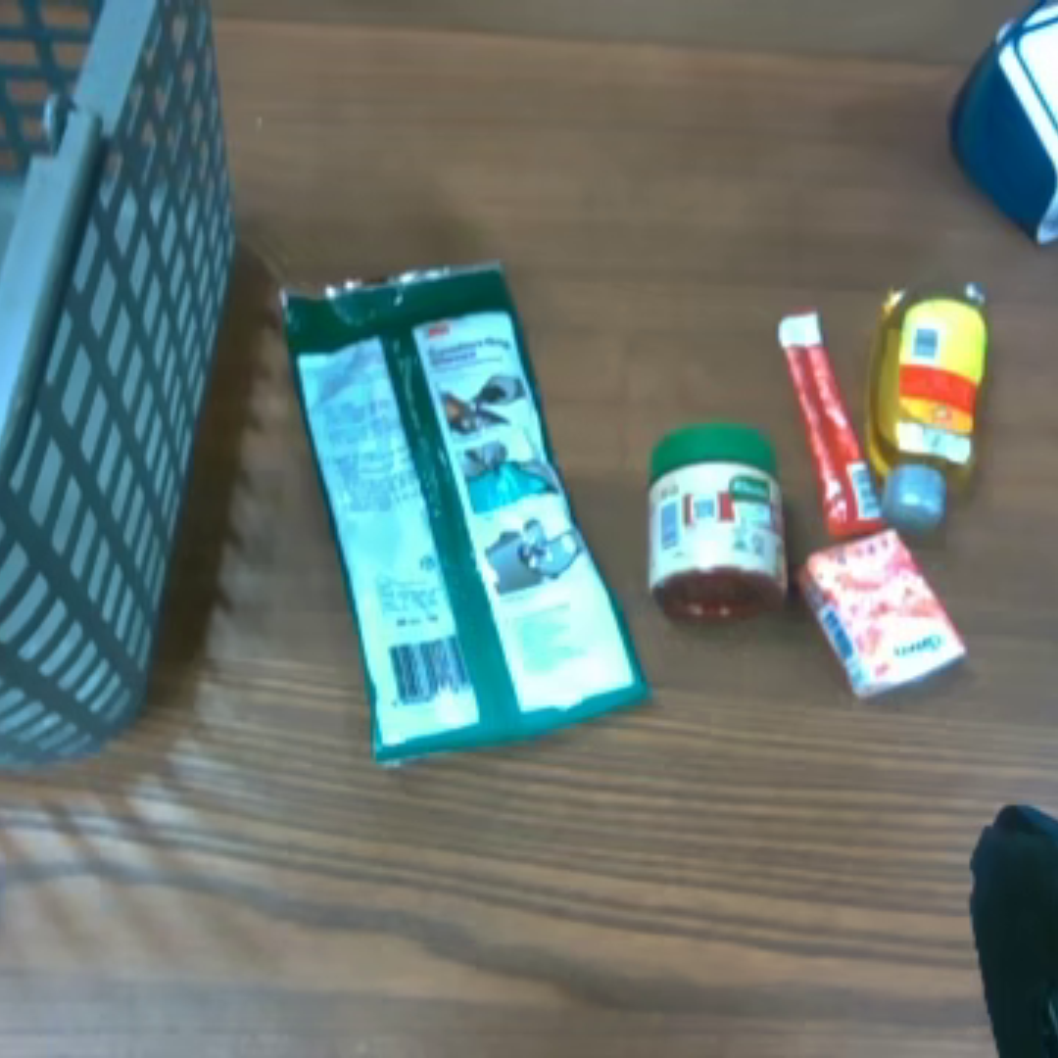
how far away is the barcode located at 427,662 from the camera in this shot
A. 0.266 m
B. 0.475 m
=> B.
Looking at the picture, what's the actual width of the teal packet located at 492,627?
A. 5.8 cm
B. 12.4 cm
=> B.
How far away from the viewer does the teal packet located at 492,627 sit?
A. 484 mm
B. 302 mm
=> A.
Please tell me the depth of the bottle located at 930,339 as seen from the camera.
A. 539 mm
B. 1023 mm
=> A.
